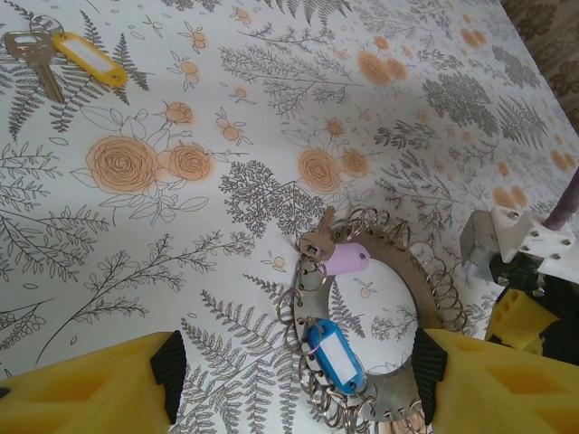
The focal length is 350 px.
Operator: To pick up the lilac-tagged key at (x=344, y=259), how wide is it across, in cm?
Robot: 2.2
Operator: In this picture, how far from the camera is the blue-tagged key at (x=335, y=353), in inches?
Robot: 8.8
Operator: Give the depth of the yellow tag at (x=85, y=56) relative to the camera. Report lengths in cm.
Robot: 22.7
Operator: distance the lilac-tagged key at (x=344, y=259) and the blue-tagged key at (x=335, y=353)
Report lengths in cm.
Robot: 6.8
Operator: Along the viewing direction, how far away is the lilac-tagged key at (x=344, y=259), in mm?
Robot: 262
